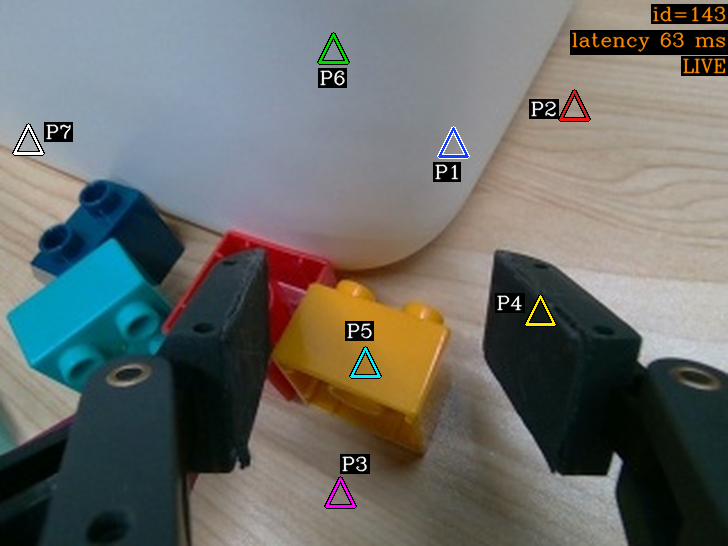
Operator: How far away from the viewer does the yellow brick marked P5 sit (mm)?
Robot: 95
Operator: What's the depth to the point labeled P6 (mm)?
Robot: 74
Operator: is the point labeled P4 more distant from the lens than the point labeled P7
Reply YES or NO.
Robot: NO
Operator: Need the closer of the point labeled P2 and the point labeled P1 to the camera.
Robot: point labeled P1
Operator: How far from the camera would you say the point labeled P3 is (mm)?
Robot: 113
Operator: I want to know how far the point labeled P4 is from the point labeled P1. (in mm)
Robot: 42
